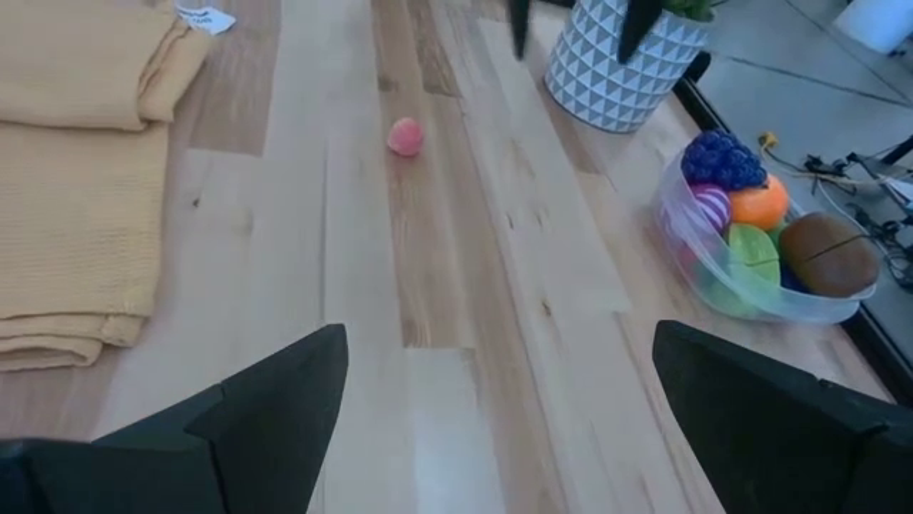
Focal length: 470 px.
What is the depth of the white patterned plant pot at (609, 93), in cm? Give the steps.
Actual span ≈ 12.5 cm
Opposite edges: (555, 47), (676, 82)
Apparent span = sqrt((676 - 555)^2 + (82 - 47)^2) = 126 px
Depth = focal length * actual span / apparent span = 470 * 12.5 / 126 = 46.6 cm
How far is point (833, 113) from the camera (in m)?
3.486
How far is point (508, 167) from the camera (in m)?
0.401
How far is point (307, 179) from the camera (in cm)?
32.0
